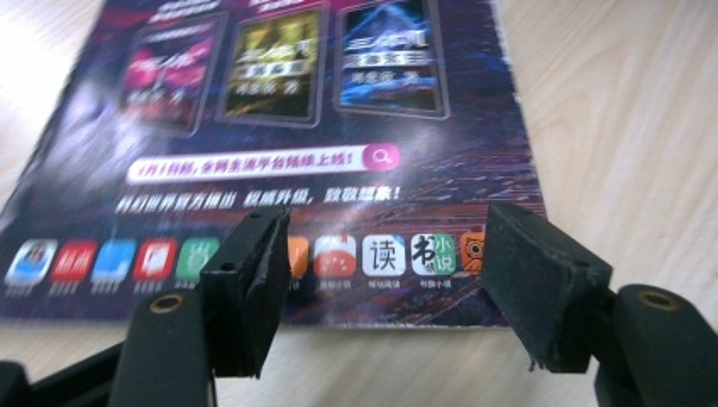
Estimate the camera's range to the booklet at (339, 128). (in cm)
13.4 cm

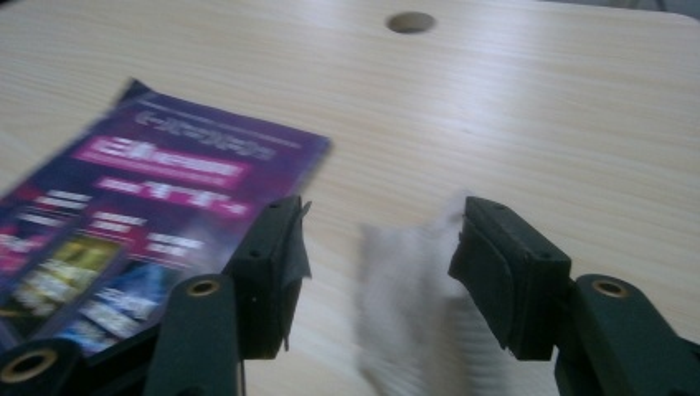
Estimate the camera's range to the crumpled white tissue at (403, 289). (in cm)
17.7 cm

